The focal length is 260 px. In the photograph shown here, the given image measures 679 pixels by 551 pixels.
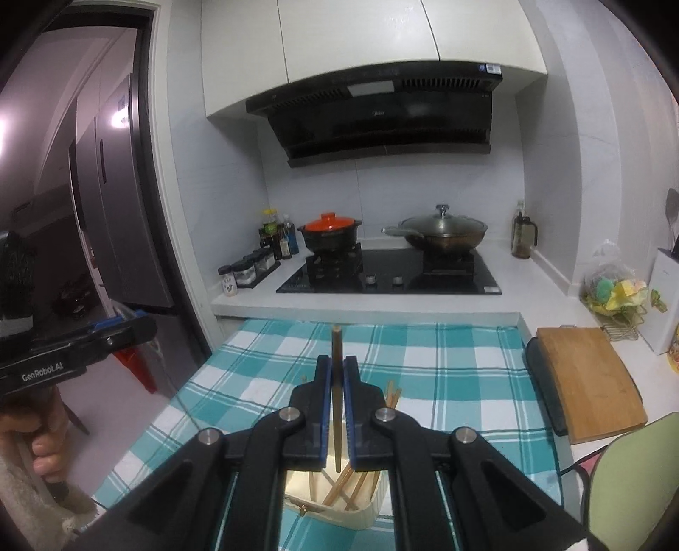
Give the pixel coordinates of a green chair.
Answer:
[632, 488]

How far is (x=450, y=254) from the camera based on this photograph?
0.806 meters

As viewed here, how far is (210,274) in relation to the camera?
90.4 centimetres

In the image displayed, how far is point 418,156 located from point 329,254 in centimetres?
58.6

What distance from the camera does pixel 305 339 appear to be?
724 mm

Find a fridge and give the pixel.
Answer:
(115, 212)

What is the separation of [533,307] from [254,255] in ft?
3.364

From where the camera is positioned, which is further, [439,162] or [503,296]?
[439,162]

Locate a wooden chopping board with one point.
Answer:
(589, 377)

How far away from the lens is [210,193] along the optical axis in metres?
0.872

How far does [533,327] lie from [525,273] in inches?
14.22

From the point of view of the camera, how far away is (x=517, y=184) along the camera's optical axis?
2.873 feet

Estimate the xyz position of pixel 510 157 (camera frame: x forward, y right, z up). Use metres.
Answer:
(0.835, 0.767, 0.595)

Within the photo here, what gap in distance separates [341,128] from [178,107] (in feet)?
2.099

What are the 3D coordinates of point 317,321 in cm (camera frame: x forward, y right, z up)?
(78.7, -5.4, -8.5)

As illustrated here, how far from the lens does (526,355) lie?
0.476 meters

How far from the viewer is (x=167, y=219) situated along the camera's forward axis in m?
0.711

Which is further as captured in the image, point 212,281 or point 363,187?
point 363,187

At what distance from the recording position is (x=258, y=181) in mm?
1165
